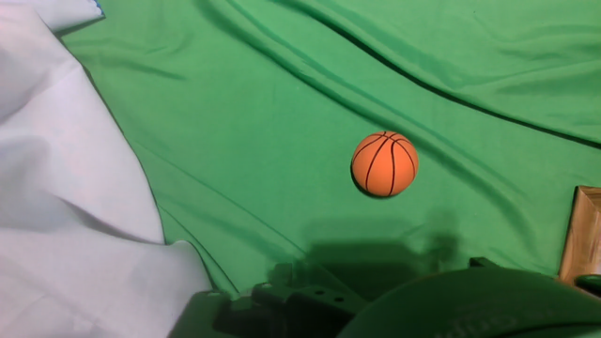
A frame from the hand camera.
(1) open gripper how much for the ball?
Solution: 2.3 inches
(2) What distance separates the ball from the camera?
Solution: 14.5 inches
